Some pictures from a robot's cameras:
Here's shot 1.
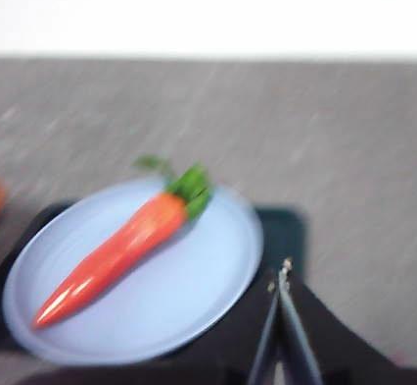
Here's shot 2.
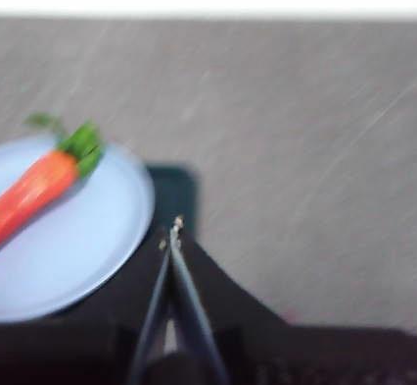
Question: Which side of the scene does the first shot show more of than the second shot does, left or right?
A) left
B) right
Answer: A)

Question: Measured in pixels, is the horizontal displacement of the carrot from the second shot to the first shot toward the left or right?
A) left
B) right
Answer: B)

